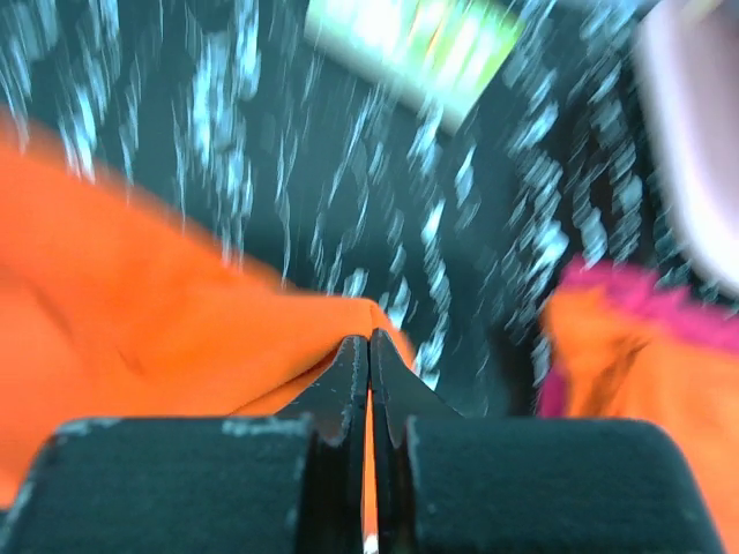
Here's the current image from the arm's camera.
Find the distance between the surface at (508, 99) and the camera. (Unit: centimetres) Digits only.
51.5
Find the distance between the surface at (516, 163) and the camera. (Unit: centimetres) Digits only.
49.1
Find the distance between the surface at (441, 140) and the camera. (Unit: centimetres) Digits only.
48.0
Find the distance between the surface at (350, 424) and the camera. (Unit: centimetres) Digits only.
7.6
Find the distance between the surface at (632, 350) and the camera. (Unit: centimetres) Digits only.
33.1
